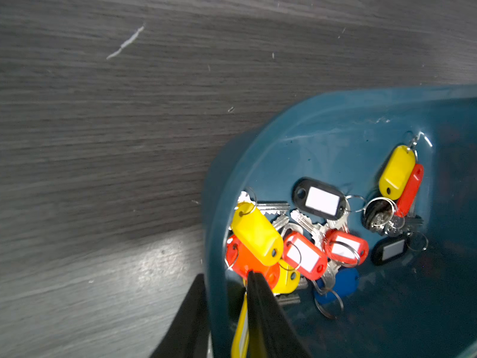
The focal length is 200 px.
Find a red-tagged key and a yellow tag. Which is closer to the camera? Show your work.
Red-tagged key: pixel (301, 252), depth ≈ 12.9 cm
Yellow tag: pixel (400, 164), depth ≈ 15.7 cm
Compare the depths: 12.9 < 15.7
Closer to the camera: red-tagged key
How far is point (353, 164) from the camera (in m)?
0.149
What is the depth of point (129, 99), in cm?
10.0
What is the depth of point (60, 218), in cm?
9.8
